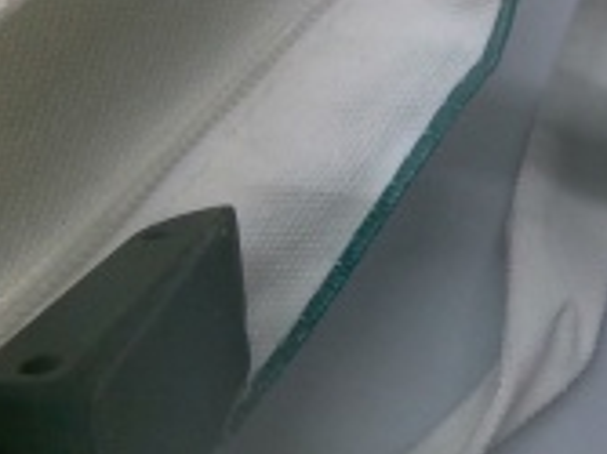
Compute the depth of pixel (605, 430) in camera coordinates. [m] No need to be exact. Its depth is about 0.14 metres.
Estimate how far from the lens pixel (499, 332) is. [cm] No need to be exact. Somewhere near 16 centimetres.
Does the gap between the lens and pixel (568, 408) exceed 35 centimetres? No.
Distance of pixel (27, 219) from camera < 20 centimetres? Yes.
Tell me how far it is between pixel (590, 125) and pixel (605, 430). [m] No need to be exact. It comes to 0.06 metres.
